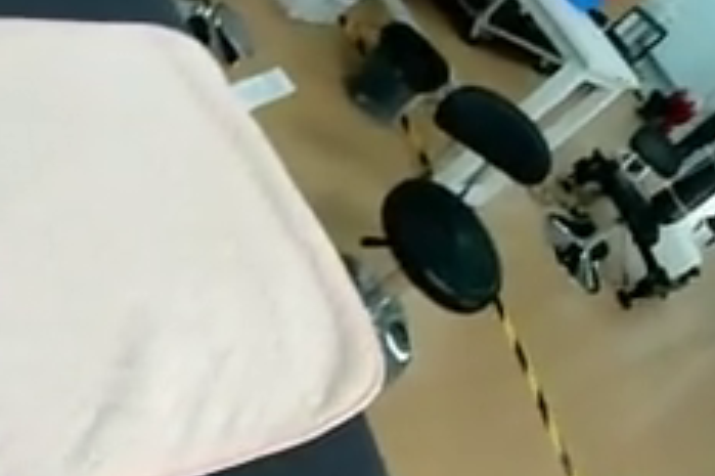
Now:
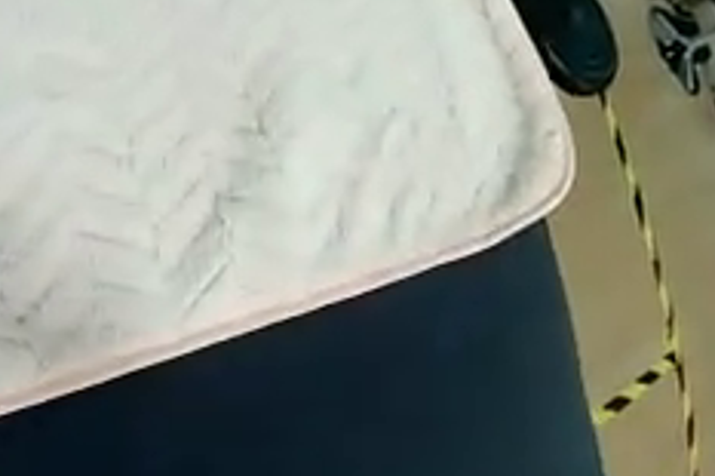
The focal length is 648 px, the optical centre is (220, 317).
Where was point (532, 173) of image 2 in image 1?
[347, 383]
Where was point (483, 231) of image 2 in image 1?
[303, 430]
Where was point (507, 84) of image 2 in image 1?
[329, 318]
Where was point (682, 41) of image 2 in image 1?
[579, 243]
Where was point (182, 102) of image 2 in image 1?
[76, 343]
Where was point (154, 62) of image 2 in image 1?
[58, 314]
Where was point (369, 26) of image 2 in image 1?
[217, 283]
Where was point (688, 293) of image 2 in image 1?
out of view
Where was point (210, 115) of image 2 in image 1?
[95, 352]
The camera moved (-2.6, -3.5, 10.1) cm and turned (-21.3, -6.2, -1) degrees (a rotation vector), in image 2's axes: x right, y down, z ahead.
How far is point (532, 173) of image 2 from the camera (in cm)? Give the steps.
Same point in image 1: (347, 383)
Lens distortion: too large to triangulate
Depth by eye ≈ 27.8 cm
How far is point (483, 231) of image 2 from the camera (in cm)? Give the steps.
Same point in image 1: (303, 430)
Lens distortion: too large to triangulate
Depth by eye ≈ 26.8 cm
